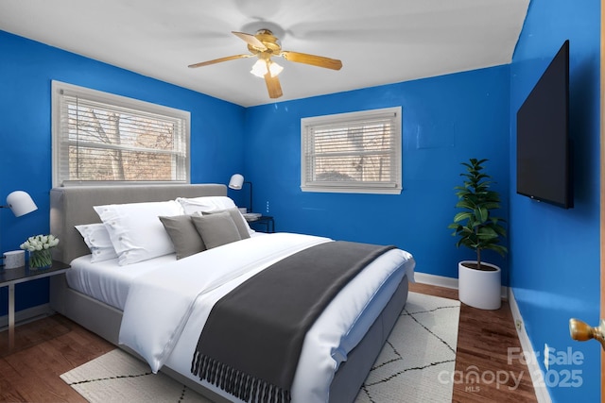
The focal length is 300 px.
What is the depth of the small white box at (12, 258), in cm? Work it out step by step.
Endpoints: (3, 259), (25, 259)
Real size ≈ 17.2 cm
Size in the image = 25 - 3 = 22 px
Distance = focal length × real size / size in the image = 300 × 17.2 / 22 = 234.5 cm
